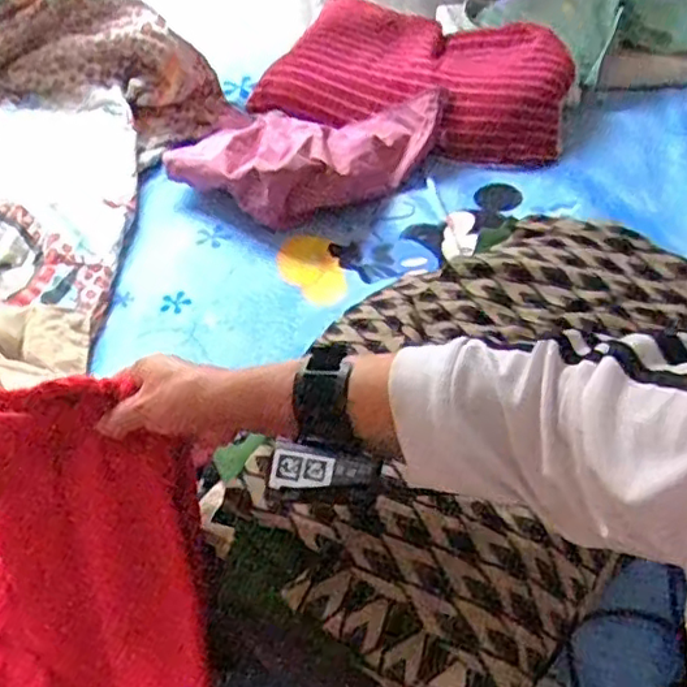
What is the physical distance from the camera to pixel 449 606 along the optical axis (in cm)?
48.1

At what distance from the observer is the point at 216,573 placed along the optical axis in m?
0.563

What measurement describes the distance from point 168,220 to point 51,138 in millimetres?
199

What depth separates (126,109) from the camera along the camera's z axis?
105.4cm

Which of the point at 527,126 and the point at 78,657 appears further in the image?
the point at 527,126

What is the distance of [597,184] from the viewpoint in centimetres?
103.6

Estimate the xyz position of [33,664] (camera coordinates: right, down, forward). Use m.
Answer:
(-0.217, 0.224, 0.537)

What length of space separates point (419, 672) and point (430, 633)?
0.077ft

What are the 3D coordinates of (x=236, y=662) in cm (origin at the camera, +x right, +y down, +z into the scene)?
(-8.0, 23.7, 56.8)

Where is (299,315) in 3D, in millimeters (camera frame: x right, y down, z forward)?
(-51, -33, 880)

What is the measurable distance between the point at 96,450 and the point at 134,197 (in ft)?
1.703

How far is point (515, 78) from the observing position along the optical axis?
1.074 meters

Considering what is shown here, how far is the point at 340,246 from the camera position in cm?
98.2

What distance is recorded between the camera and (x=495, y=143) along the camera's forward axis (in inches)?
42.95

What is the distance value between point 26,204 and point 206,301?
9.47 inches

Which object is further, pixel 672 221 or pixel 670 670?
pixel 672 221

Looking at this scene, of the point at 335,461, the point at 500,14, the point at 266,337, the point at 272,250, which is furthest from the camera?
the point at 500,14

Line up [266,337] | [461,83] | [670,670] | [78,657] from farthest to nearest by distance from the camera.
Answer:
[461,83] > [266,337] > [670,670] > [78,657]

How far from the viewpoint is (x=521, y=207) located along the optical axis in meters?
1.020

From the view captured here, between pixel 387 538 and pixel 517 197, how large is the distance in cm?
65.6

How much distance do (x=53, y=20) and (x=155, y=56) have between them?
0.188 meters

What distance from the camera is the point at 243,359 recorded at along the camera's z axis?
33.53 inches
